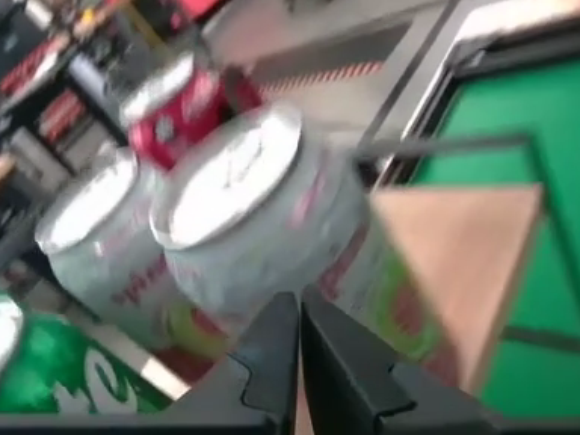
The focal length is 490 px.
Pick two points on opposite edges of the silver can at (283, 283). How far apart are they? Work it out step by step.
True size ≈ 5.6 cm
Endpoints: (217, 321), (383, 228)
Size in pixels = sqrt((383 - 217)^2 + (321 - 228)^2) = 190 px
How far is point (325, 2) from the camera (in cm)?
389.7
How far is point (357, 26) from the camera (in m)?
3.190
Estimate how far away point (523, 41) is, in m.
0.565
